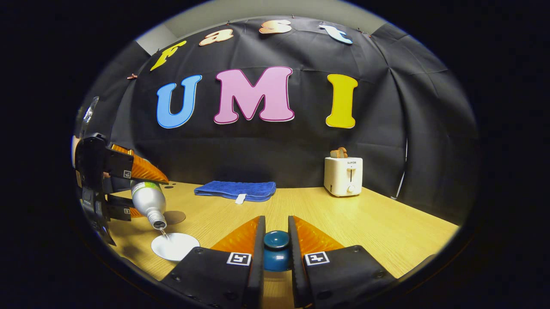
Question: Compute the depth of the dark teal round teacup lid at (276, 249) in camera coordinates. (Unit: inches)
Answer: 3.6

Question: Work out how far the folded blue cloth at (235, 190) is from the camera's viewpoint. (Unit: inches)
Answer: 23.9

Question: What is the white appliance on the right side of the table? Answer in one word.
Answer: Toaster

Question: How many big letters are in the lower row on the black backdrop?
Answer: Three letters

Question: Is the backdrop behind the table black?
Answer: Yes, it's black

